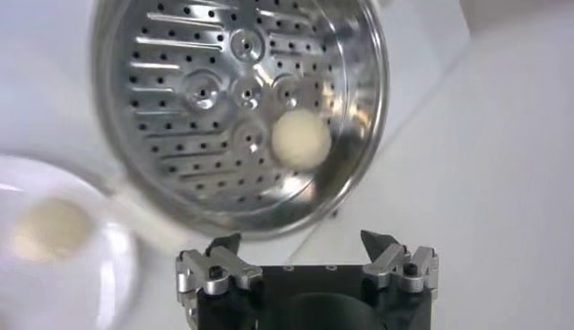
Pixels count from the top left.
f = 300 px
Operator: How far from the camera would you say the spot at pixel (37, 38) is, in meters? A rough figure will do. Format: JSON
Robot: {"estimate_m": 0.36}
Operator: For this image, determine the depth of the spot at pixel (164, 144). (in meters) A rough figure will do. Format: JSON
Robot: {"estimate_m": 0.31}
Operator: quick check: the spot at pixel (353, 214) or the spot at pixel (210, 25) closer to cam? Format: JSON
Robot: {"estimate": "spot at pixel (210, 25)"}
Operator: For this image, determine the depth of the spot at pixel (19, 178). (in meters) A rough figure will do. Format: JSON
Robot: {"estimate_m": 0.36}
Operator: Guess how far the spot at pixel (103, 157) is from the lens. (in meters) A rough figure will do. Format: JSON
Robot: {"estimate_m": 0.41}
Operator: Has the spot at pixel (49, 28) got more than 0.2 meters of space between it and the camera? Format: JSON
Robot: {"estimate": true}
